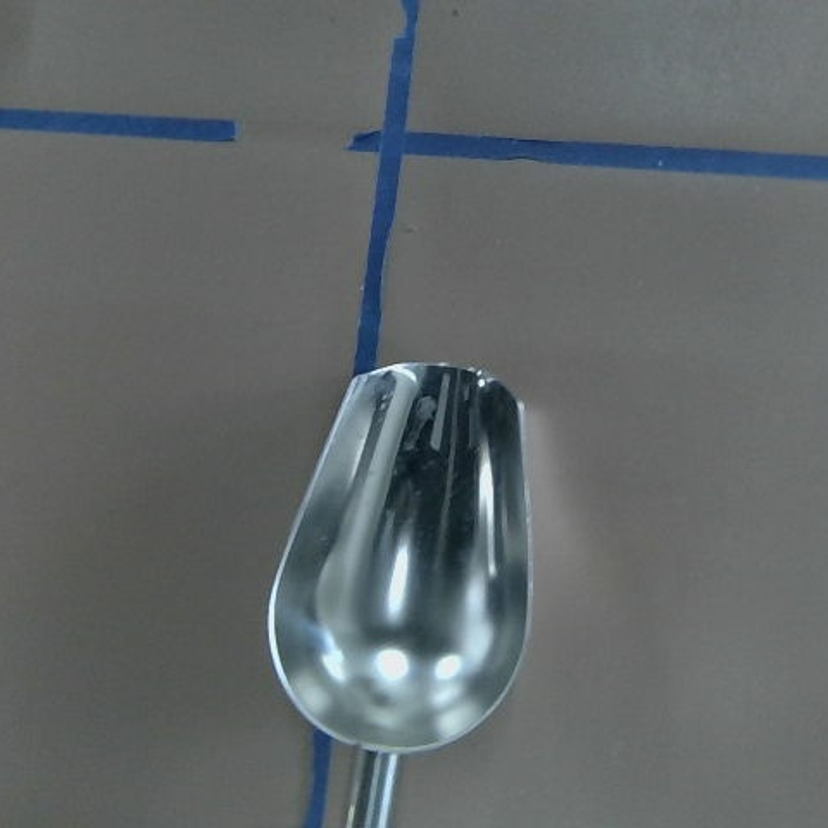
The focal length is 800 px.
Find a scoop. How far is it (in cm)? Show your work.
Location: (413, 466)
Endpoints: (400, 364), (400, 752)
Size in pixels = 752 - 364 = 388 px
True size ~ 15.1 cm
Distance from the camera = focal length * true size / size in pixels = 800 * 15.1 / 388 = 31.1 cm
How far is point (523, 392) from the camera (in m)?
0.33
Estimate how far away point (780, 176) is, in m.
0.32
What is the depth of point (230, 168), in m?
0.36
